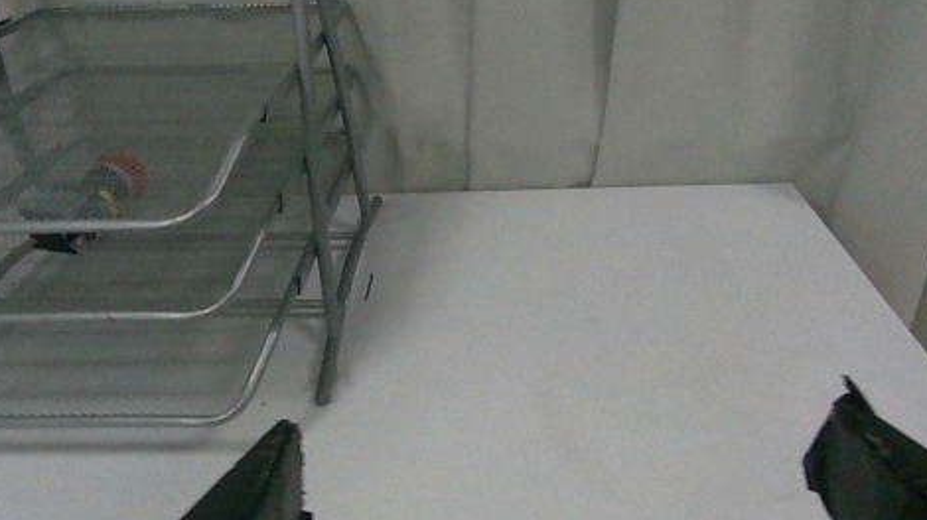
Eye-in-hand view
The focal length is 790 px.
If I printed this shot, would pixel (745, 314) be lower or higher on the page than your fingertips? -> Pixel (745, 314) is higher in the shot.
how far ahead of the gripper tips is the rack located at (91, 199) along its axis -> Approximately 12.5 in.
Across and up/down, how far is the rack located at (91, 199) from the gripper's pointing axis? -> To center the rack located at (91, 199) on the tool axis, the gripper moves 8.6 in left and 5.0 in down.
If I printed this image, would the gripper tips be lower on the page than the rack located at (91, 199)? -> Yes.
